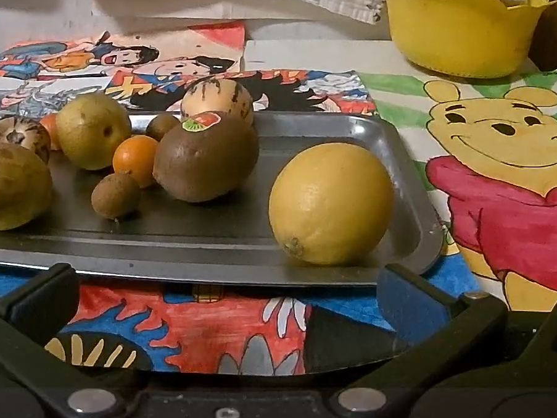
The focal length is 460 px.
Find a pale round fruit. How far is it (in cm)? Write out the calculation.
Pixel: (330, 205)
Edge pixels: (269, 204), (393, 204)
Span in pixels = 393 - 269 = 124 px
True span ≈ 5.5 cm
Distance = focal length * true span / span in pixels = 460 * 5.5 / 124 = 20.4 cm
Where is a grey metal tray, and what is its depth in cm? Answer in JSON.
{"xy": [221, 242], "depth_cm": 24.3}
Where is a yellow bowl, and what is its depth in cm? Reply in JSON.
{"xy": [467, 36], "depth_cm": 40.8}
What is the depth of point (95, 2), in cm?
60.2
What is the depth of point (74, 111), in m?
0.294
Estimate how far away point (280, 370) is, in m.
0.164
